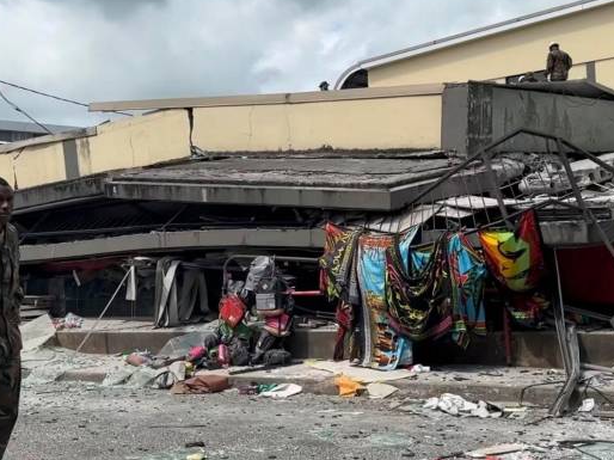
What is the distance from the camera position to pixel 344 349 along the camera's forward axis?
9.39 meters

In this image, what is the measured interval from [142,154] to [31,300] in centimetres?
355

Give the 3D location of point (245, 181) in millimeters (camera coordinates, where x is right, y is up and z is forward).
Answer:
(-867, 690, 10732)

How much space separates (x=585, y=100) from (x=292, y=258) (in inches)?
281

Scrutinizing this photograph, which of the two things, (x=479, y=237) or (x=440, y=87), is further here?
(x=440, y=87)

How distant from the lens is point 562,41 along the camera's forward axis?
851 inches

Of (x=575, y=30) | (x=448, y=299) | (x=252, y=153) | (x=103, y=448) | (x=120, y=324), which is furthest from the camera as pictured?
(x=575, y=30)

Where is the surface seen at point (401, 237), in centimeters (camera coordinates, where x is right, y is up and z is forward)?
(110, -8, 882)

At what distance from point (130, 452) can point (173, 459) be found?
45 centimetres

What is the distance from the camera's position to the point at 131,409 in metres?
7.71

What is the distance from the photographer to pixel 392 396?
795 cm

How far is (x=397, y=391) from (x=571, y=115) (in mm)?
7794

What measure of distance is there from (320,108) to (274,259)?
395 cm

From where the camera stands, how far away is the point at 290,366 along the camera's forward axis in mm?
9416

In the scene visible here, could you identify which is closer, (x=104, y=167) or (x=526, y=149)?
(x=526, y=149)

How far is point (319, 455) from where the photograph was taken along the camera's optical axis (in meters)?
5.67

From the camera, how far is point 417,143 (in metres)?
12.2

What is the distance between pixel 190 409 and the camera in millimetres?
7583

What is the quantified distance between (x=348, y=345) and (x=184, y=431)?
323 cm

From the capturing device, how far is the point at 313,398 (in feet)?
26.6

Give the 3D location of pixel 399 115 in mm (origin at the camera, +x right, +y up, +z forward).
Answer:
(1502, 1860, 12346)

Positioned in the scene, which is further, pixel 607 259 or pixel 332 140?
pixel 332 140

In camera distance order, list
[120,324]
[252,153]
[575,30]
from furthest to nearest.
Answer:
[575,30], [252,153], [120,324]
